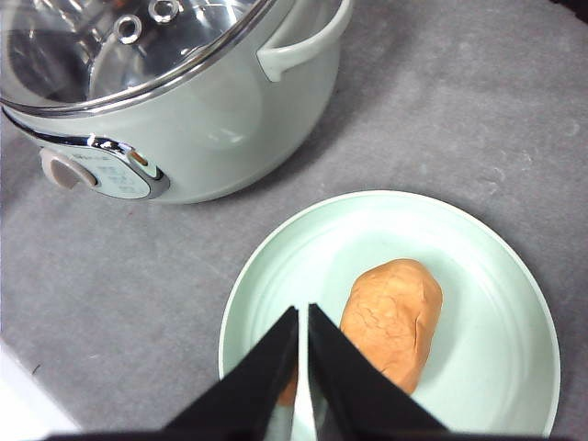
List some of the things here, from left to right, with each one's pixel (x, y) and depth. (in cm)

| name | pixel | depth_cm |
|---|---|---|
| clear glass lid | [55, 54] | 33.5 |
| orange bread roll | [391, 311] | 22.5 |
| light green plate | [492, 366] | 25.1 |

